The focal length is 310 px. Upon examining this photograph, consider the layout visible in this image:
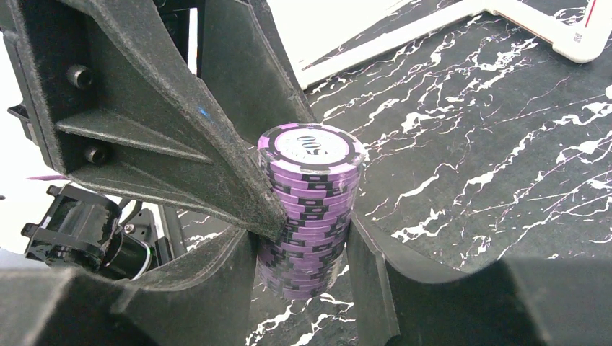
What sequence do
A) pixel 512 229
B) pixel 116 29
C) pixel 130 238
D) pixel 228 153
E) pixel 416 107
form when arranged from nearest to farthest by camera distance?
pixel 116 29
pixel 228 153
pixel 512 229
pixel 130 238
pixel 416 107

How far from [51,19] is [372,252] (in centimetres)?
10.9

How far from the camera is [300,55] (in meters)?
0.623

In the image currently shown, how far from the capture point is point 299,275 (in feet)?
0.418

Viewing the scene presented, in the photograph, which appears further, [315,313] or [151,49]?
[315,313]

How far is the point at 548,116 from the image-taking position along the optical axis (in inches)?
14.37

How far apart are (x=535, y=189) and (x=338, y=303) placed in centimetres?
23.6

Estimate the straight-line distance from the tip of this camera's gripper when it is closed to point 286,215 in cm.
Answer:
3.8

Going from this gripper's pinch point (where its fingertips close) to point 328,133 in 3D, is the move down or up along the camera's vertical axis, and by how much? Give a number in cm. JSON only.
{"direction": "up", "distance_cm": 3.6}

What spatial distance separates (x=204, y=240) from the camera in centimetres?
42.3

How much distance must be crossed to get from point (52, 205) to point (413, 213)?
38.3 cm

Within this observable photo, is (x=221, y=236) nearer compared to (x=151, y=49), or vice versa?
(x=151, y=49)

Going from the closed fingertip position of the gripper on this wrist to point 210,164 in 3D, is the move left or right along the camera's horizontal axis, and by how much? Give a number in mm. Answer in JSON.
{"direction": "left", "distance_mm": 30}

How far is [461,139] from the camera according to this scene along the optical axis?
38.6 cm

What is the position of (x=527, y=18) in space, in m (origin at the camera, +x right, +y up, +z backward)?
(0.321, 0.229, -0.449)

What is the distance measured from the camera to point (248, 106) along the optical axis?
0.147 m

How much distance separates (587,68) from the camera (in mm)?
387

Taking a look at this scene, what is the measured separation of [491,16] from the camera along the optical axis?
19.99 inches

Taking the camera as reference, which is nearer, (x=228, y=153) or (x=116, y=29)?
(x=116, y=29)

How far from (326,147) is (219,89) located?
66 mm

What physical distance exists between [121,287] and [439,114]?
0.441 m

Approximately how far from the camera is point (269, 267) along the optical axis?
0.429 feet

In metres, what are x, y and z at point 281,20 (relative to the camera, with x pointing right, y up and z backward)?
(-0.051, 0.310, -0.620)

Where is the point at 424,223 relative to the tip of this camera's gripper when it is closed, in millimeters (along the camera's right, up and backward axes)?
(129, -32, -188)

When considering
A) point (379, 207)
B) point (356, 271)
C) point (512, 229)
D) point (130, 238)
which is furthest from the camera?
point (130, 238)

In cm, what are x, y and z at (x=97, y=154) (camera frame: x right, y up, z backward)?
(-7.7, 0.8, -11.4)

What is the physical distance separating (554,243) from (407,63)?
33.5 cm
